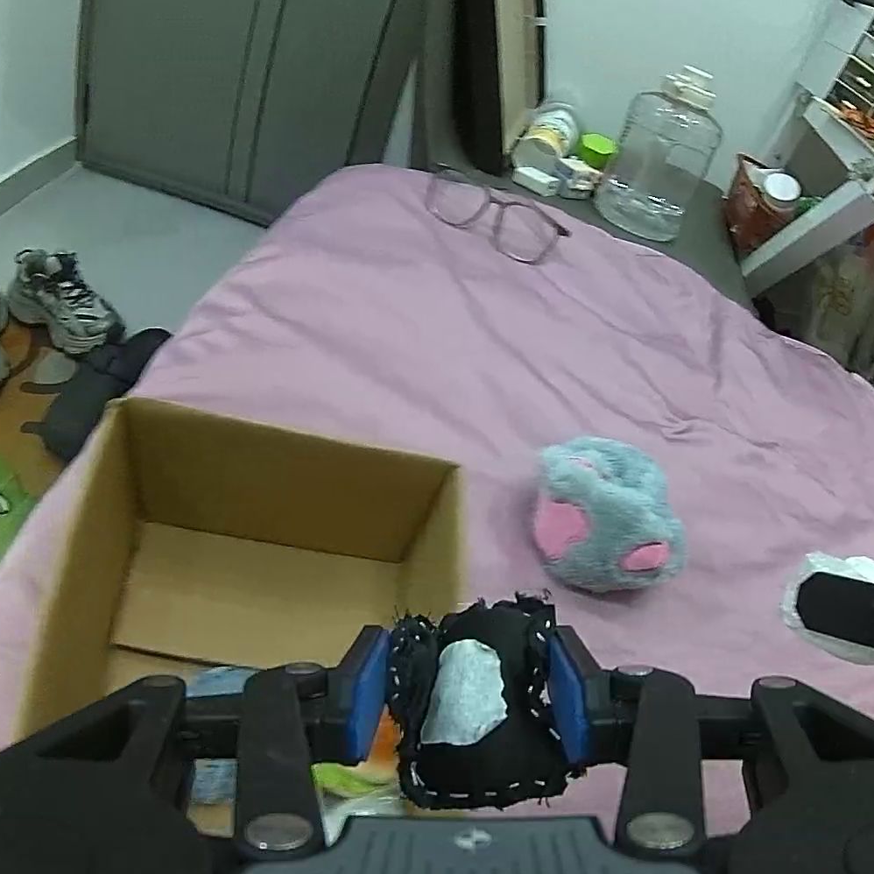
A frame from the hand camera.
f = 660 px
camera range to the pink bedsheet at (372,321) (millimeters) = 454
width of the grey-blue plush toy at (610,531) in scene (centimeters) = 8
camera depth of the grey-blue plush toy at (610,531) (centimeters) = 34
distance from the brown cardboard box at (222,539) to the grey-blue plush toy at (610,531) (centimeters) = 20
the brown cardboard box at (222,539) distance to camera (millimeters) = 317
